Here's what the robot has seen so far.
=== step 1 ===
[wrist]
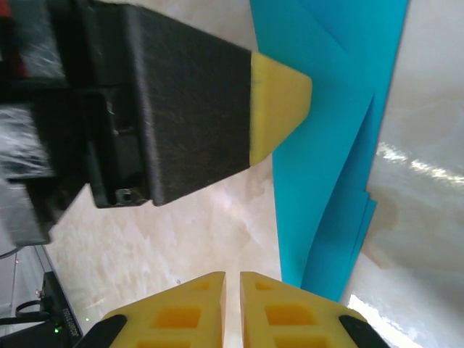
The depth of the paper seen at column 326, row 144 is 12cm.
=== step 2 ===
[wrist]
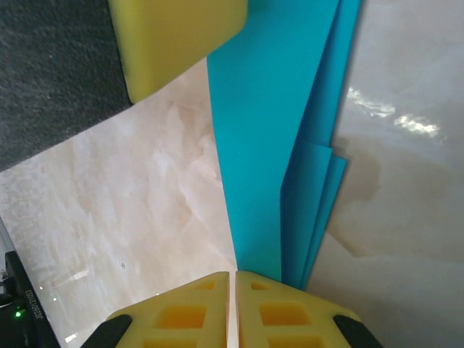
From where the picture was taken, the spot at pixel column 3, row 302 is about 30cm away.
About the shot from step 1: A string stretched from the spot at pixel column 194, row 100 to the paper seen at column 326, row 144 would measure 7cm.
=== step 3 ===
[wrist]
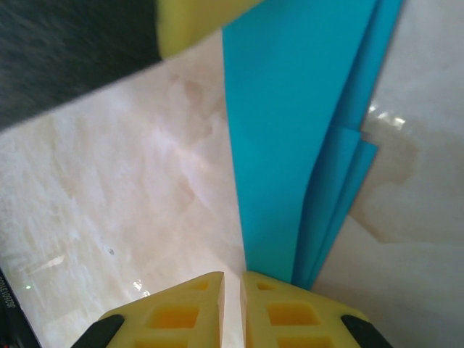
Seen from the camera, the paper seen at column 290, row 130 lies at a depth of 8cm.
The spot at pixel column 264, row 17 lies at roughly 8cm from the camera.
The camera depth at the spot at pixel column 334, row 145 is 7cm.
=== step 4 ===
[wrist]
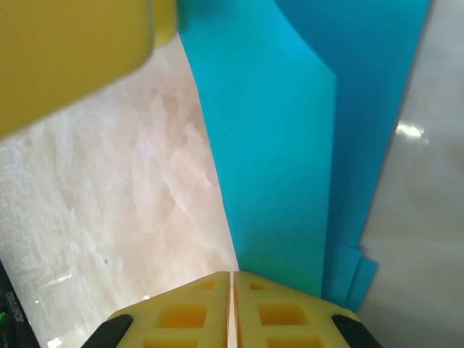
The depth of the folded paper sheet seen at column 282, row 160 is 8cm.
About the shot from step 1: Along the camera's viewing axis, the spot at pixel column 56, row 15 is 6cm out.
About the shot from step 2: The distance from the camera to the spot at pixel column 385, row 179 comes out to 7cm.
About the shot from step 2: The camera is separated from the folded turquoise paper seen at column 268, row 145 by 8cm.
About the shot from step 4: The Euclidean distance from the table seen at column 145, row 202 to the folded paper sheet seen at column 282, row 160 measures 7cm.
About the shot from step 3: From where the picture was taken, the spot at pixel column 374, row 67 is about 6cm away.
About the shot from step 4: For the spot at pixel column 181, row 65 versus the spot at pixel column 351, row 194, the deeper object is the spot at pixel column 181, row 65.
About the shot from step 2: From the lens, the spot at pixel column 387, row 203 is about 7cm away.
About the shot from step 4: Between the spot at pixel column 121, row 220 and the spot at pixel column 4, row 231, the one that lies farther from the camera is the spot at pixel column 4, row 231.
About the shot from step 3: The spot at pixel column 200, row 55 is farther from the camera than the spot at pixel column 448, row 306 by 3cm.
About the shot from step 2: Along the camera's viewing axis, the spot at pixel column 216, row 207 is 11cm out.
